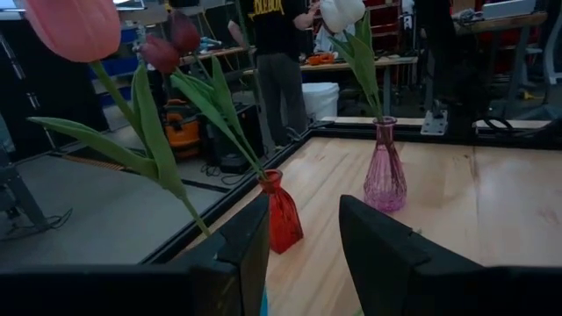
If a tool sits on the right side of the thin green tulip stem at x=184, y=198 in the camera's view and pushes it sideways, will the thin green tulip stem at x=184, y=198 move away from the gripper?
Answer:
Yes
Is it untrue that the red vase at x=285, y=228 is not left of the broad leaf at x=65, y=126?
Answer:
No
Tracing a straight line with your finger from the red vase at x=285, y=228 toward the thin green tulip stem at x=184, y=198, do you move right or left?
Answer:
Left
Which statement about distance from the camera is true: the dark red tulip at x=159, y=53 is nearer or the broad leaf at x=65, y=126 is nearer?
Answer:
The broad leaf is nearer
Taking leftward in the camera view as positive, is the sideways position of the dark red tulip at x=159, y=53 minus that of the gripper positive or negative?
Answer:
Positive
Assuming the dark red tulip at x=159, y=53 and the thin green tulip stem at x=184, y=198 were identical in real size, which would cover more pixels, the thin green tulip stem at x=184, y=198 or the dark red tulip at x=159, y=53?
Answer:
The thin green tulip stem
